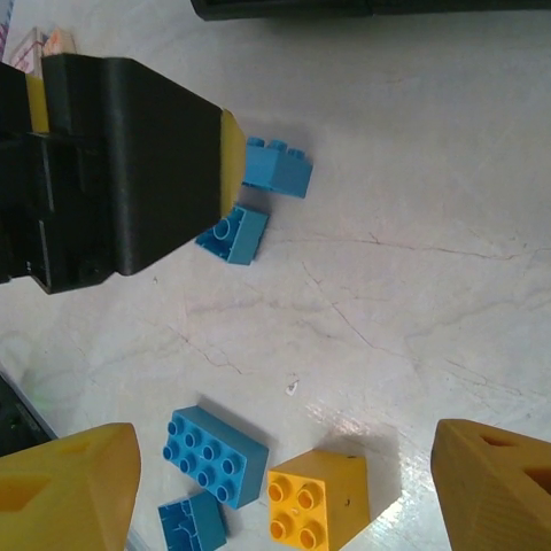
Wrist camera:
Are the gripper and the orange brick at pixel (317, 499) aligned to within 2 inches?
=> no
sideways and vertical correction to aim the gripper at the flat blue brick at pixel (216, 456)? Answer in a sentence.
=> Move the gripper 1.4 inches left and 5.1 inches down.
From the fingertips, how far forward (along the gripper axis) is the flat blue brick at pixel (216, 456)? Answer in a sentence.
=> The flat blue brick at pixel (216, 456) is 4.5 inches ahead.
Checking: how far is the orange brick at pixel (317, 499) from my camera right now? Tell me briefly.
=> Roughly 7.5 inches from the viewpoint.
